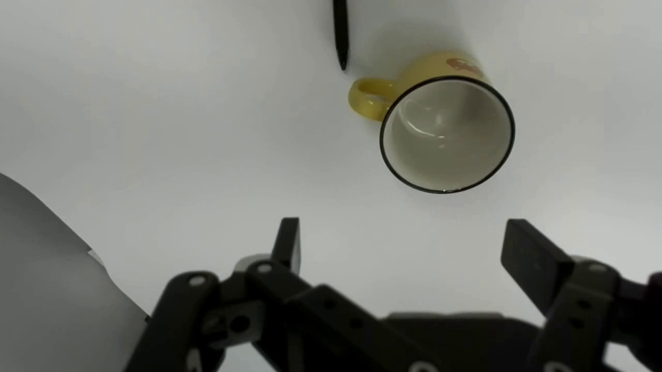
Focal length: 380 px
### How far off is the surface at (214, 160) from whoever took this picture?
44.4 centimeters

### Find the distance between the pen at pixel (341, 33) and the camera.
33.1 centimeters

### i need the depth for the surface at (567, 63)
31.9 centimeters

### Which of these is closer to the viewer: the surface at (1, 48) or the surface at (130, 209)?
The surface at (1, 48)

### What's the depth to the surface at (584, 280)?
10.9 centimeters

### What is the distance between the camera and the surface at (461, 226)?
43.3 centimeters

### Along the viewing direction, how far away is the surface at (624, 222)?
39.4 centimeters

